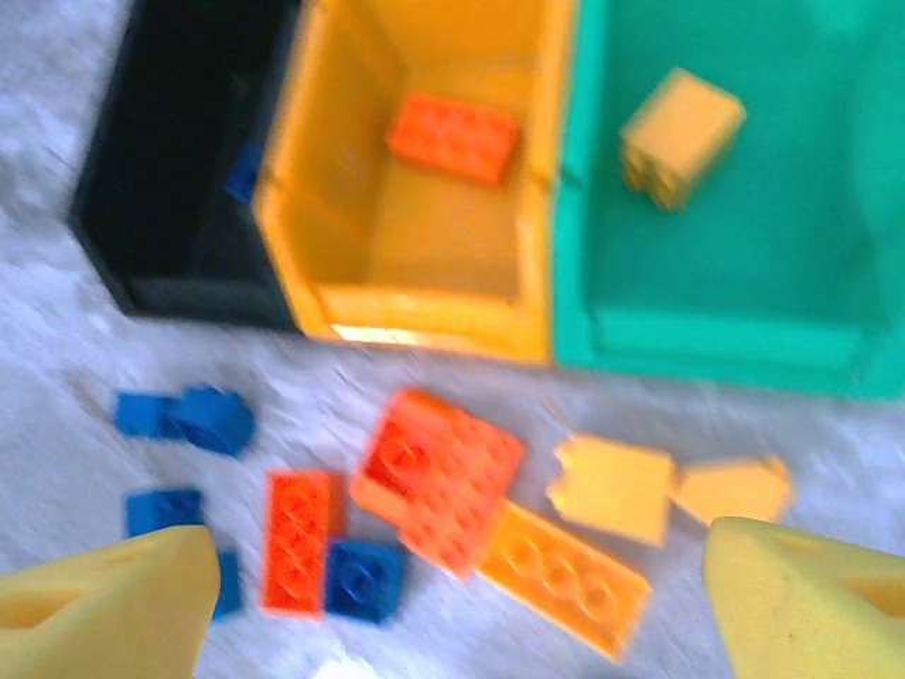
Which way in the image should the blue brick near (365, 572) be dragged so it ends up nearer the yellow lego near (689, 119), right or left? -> Right
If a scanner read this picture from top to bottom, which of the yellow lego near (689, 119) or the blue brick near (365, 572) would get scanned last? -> The blue brick
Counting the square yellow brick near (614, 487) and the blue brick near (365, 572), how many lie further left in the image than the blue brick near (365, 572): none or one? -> None
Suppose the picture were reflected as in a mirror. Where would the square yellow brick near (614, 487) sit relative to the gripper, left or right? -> Left
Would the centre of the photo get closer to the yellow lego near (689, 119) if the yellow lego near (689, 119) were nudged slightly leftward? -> Yes
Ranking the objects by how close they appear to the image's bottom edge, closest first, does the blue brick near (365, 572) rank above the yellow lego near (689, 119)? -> Yes
